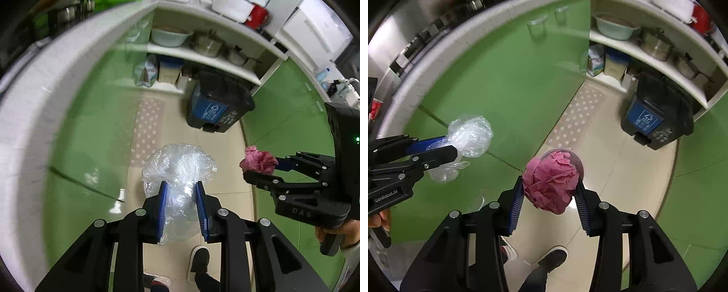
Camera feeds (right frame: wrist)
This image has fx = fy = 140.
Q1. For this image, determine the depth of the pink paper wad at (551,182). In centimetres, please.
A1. 10.3 centimetres.

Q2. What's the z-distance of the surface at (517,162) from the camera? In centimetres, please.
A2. 64.9 centimetres.

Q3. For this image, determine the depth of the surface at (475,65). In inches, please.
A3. 8.3 inches.

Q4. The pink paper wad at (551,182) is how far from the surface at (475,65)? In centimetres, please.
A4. 26.1 centimetres.

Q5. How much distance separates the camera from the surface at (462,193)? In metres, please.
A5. 0.364 metres.

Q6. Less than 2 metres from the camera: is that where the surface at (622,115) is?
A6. Yep.

